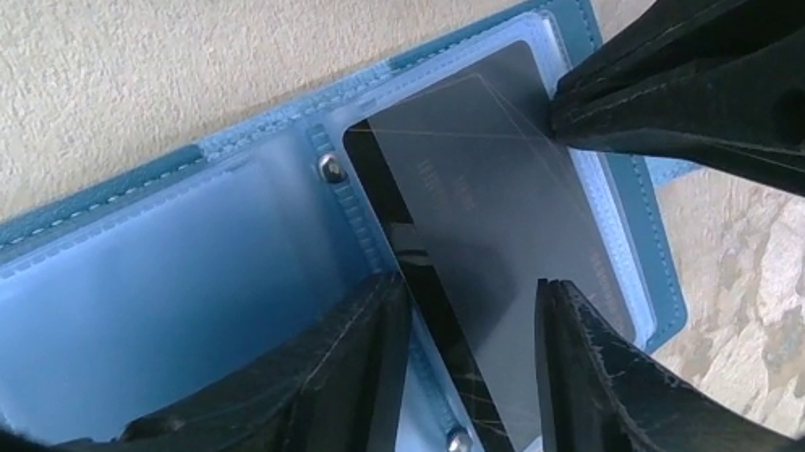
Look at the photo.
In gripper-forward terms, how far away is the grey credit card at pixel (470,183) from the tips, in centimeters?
The grey credit card at pixel (470,183): 2.4 cm.
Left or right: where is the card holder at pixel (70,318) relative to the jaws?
For the card holder at pixel (70,318), it's left.
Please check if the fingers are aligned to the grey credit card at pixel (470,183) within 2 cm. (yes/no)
yes
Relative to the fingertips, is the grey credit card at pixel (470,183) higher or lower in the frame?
The grey credit card at pixel (470,183) is higher in the frame.
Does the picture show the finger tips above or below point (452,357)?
In the picture, the finger tips are above point (452,357).
